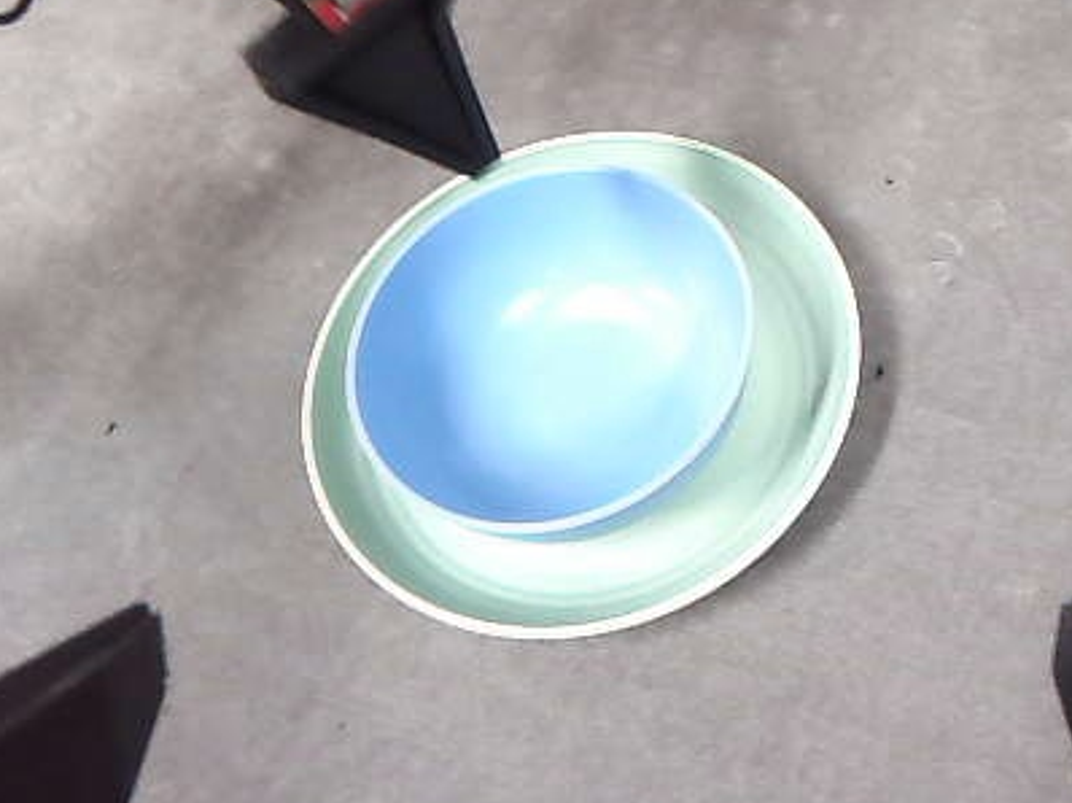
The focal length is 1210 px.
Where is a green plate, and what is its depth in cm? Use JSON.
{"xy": [615, 575], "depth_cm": 40.8}
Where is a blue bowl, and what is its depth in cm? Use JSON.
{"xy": [548, 354], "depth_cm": 45.2}
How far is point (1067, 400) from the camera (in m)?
0.401
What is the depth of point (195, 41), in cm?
59.1
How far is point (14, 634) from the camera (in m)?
0.449
